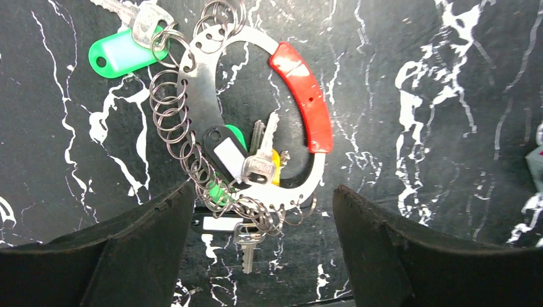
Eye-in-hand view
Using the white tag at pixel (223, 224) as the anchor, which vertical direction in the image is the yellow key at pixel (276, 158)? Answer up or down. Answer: Up
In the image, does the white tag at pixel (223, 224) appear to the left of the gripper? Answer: Yes
